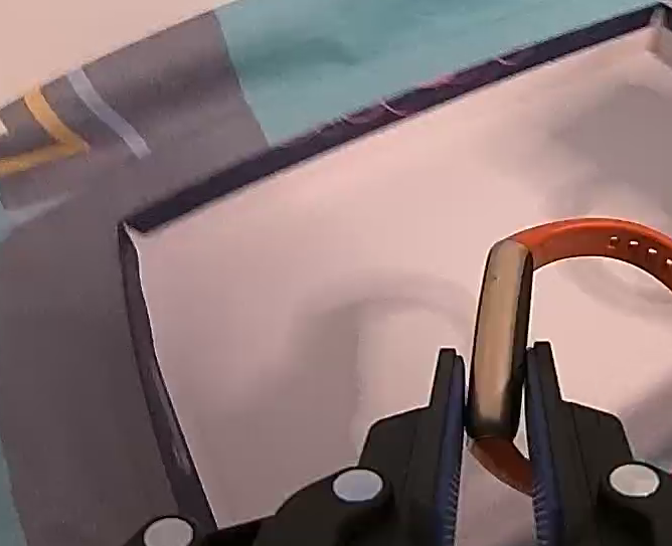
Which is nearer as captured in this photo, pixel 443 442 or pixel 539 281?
pixel 443 442

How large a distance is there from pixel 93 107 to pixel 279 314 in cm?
18.2

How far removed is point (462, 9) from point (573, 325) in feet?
0.783

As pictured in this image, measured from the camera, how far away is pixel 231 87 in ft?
1.152

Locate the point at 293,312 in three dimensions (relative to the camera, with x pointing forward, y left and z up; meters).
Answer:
(0.242, 0.017, -0.015)

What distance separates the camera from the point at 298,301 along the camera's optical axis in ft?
0.800

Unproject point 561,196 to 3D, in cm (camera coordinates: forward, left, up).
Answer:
(24.7, -9.5, 3.2)

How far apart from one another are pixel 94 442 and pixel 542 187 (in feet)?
0.704

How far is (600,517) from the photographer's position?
70mm

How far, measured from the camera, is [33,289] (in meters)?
0.281

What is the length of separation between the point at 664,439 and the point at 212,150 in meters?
0.259

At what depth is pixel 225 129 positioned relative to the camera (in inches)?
13.43

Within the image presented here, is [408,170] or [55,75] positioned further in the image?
[55,75]

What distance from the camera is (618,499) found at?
0.069m

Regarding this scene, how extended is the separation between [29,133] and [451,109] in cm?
24.0

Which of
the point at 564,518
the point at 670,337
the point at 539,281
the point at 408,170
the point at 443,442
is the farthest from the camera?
the point at 408,170

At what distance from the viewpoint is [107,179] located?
343 mm

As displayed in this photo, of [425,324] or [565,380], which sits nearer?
[565,380]

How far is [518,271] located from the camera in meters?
0.122

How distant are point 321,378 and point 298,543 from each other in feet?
0.496

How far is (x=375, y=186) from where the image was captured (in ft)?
0.895

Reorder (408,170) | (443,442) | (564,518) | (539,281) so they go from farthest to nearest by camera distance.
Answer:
(408,170) → (539,281) → (443,442) → (564,518)

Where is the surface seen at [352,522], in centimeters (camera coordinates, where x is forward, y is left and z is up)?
(7.4, -0.1, -3.2)
